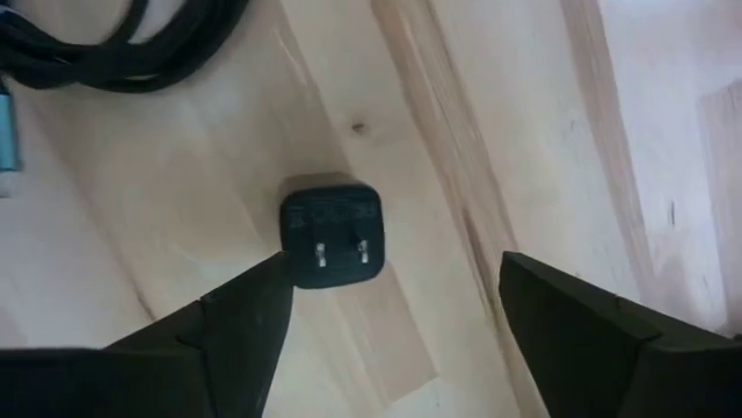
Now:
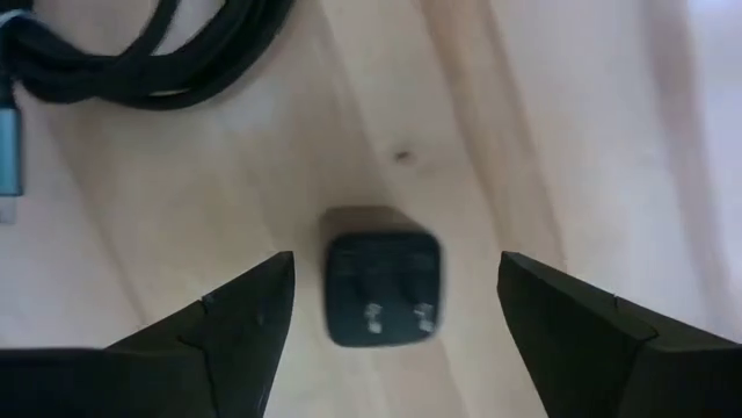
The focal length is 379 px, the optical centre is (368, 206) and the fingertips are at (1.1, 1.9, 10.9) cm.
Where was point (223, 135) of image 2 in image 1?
[193, 113]
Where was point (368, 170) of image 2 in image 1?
[326, 138]
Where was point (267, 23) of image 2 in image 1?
[229, 14]
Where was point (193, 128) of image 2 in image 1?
[165, 107]
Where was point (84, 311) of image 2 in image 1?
[76, 278]
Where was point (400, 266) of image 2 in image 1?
[345, 215]
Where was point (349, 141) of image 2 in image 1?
[309, 114]
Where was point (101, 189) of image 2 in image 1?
[85, 165]
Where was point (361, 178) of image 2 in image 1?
[318, 147]
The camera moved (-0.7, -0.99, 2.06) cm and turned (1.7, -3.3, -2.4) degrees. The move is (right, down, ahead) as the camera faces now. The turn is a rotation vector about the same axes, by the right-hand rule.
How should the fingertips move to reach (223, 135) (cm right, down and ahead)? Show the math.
Same point in image 1: (193, 113)
Lens distortion: small
Without the rotation = (193, 113) rotated by (-1.7, 3.3, 2.4) degrees = (224, 120)
Shift in y = 120 - 135 = -15 px
Pixels from centre = 120 - 206 = -86 px
Depth = (focal length * move down - pixels from centre * move ahead) / shift = (379 * (-0.99) - (-86) * 2.06) / (-15) = (-375.21 - (-177.16)) / (-15) = -198.05 / (-15) = 13.2 cm
Right of the camera = (x - centre x) * depth / focal length = (223 - 368) * 13.2 / 379 = -5.1 cm
Down from the camera = (y - centre y) * depth / focal length = (135 - 206) * 13.2 / 379 = -2.5 cm
Offset = (right, down, depth) - fingertips = (-5.1, -2.5, 13.2) - (1.1, 1.9, 10.9) = (-6.2, -4.4, 2.3) cm
If I closed now, would that point be between the fingertips? no
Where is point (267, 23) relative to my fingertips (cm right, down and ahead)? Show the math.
Same point in image 1: (229, 14)
Lens distortion: small
Without the rotation = (229, 14) rotated by (-1.7, 3.3, 2.4) degrees = (263, 26)
Shift in x = 263 - 267 = -4 px, too small to triangulate
Depth by eye: about 12.2 cm
Right of the camera = (x - centre x) * depth / focal length = (267 - 368) * 12.2 / 379 = -3.3 cm
Down from the camera = (y - centre y) * depth / focal length = (23 - 206) * 12.2 / 379 = -5.9 cm
Offset = (right, down, depth) - fingertips = (-3.3, -5.9, 12.2) - (1.1, 1.9, 10.9) = (-4.4, -7.8, 1.3) cm
If I closed now, would that point be between the fingertips? no
